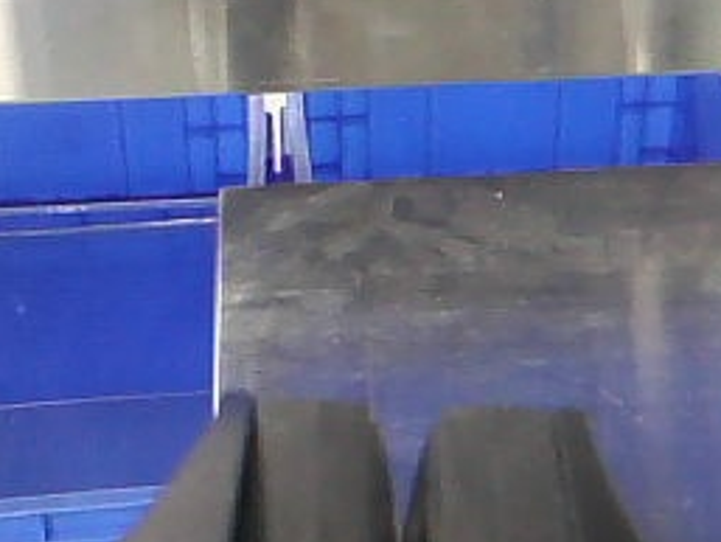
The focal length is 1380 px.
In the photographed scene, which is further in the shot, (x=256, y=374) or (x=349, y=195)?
(x=349, y=195)

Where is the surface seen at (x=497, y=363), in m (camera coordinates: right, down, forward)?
(0.049, 0.033, 0.502)

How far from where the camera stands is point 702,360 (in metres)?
0.501

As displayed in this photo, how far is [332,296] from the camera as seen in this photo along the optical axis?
542 millimetres

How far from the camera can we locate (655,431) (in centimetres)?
46.8

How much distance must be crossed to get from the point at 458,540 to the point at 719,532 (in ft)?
1.154

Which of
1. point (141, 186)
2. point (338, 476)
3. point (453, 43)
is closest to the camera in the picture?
point (338, 476)

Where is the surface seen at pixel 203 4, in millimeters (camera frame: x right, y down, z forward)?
(-65, -111, 572)

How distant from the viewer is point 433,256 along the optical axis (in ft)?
1.855

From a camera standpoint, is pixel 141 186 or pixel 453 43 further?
pixel 141 186

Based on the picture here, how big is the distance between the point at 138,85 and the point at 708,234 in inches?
9.71

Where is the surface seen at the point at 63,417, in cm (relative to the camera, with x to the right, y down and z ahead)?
(-24.8, 12.1, 116.8)

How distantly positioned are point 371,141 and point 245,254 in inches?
27.86

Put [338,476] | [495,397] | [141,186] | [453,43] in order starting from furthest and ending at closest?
[141,186] → [453,43] → [495,397] → [338,476]

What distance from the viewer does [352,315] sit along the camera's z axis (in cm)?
53.1

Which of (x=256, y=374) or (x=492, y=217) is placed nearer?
(x=256, y=374)

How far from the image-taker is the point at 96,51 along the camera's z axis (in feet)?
1.901

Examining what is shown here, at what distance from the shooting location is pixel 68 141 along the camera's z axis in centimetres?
141.9

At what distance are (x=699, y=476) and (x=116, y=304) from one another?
0.761 metres

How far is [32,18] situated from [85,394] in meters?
0.657

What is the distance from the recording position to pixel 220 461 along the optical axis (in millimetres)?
106

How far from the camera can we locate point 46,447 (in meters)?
1.135

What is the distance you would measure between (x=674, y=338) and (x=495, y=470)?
0.422 metres
